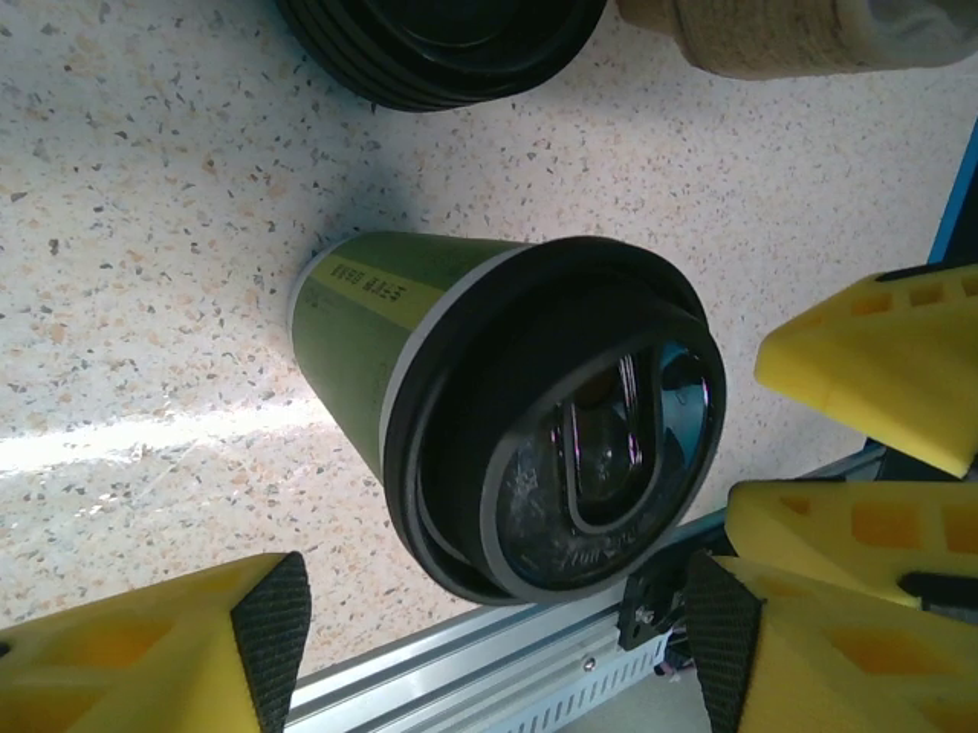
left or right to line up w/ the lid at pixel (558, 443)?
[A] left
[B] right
[B] right
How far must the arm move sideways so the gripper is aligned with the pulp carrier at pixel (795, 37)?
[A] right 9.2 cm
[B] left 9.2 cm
[A] right 9.2 cm
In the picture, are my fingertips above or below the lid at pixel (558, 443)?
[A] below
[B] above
[A] below
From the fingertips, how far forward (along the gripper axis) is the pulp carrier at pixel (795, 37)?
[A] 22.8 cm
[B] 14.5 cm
[B] 14.5 cm
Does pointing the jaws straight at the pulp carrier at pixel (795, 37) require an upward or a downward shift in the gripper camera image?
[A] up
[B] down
[A] up
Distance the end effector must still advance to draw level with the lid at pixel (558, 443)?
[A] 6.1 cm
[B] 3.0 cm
[B] 3.0 cm
